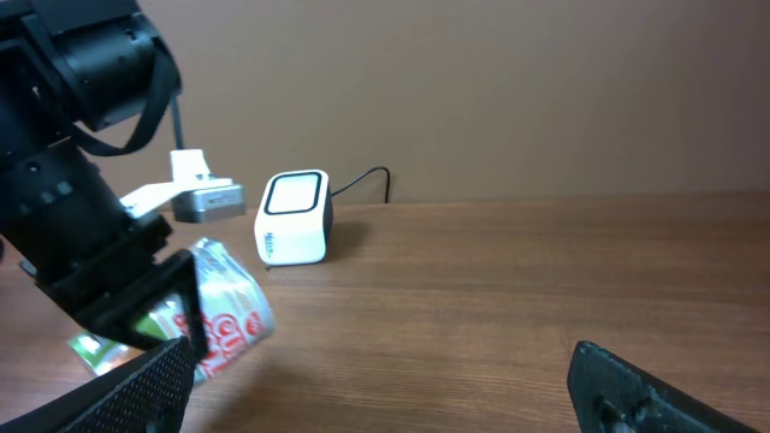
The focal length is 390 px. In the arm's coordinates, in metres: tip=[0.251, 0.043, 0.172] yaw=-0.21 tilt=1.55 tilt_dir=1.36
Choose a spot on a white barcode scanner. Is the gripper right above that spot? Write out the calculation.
White barcode scanner: pixel (295, 215)
Going straight down, the gripper lands: below the image
Gap right in the image: about -0.126 m
Gap up in the image: about 0.370 m
Image right, in the arm's axes = (cos(yaw), sin(yaw)) = (cos(-0.21), sin(-0.21)) = (0.978, -0.208)
Image up, in the arm's axes = (-sin(yaw), cos(yaw)) = (0.208, 0.978)
Move = gap right * image right + gap up * image up = -0.126 * (0.978, -0.208) + 0.370 * (0.208, 0.978) = (-0.046, 0.388) m
Goal = tip + move = (0.251, 0.043) + (-0.046, 0.388) = (0.205, 0.431) m
Distance to move = sqrt((-0.046)^2 + 0.388^2) = 0.391 m
Lined up (within 0.02 m)? 0.391 >= 0.02, so no
